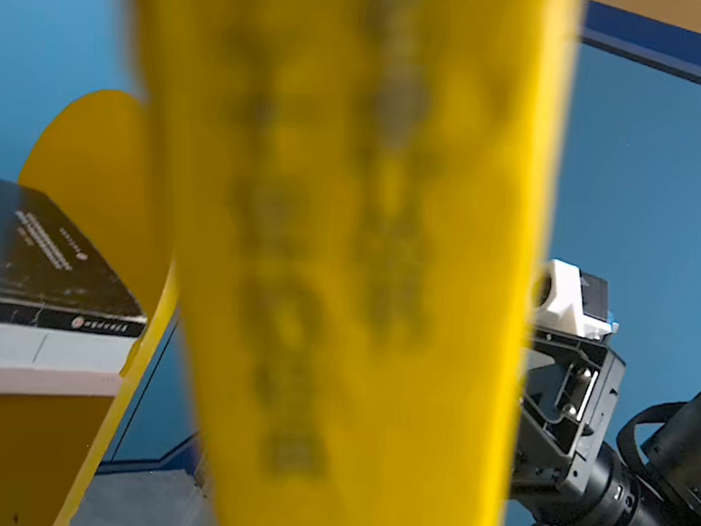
the surface at [69, 183] vs the surface at [54, 91] nearer camera:
The surface at [69, 183]
shallower of the surface at [106, 85] and the surface at [98, 403]:
The surface at [98, 403]
closest between the surface at [618, 463] and the surface at [64, 446]:
The surface at [618, 463]
depth at the surface at [637, 84]:
0.772 m
straight-line distance the surface at [69, 183] to the surface at [64, 446]:
0.169 m
